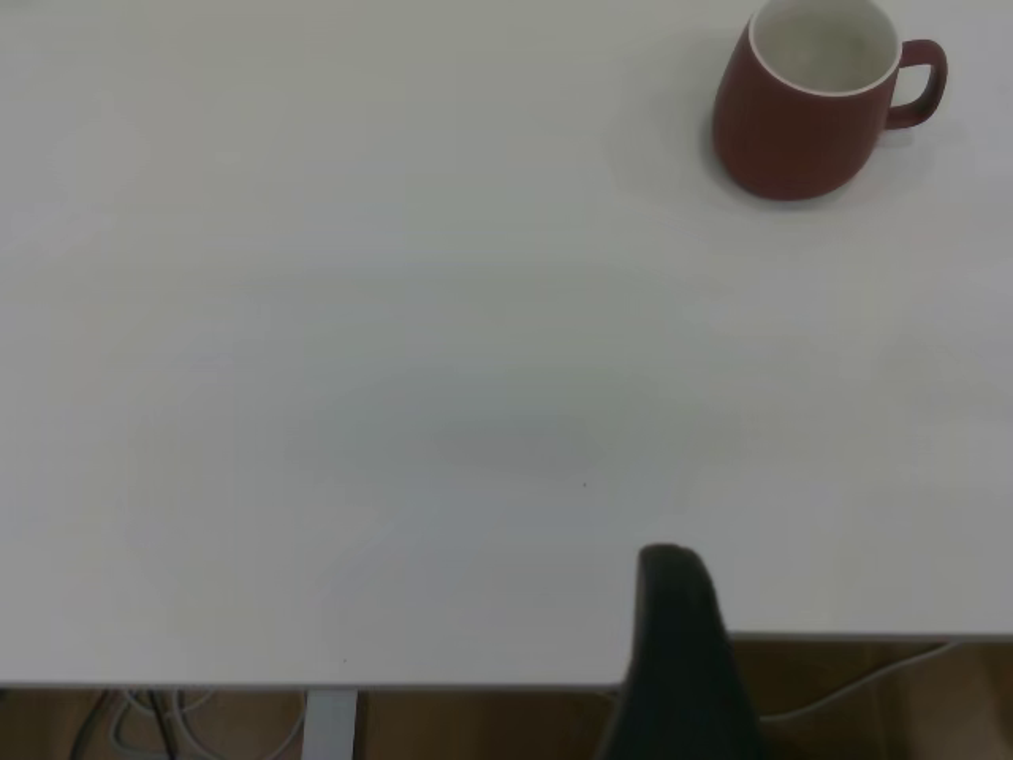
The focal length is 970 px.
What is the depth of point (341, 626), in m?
0.46
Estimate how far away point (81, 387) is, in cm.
50.9
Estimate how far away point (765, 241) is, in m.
0.55
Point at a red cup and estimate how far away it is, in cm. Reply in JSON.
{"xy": [803, 110], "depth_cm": 49.4}
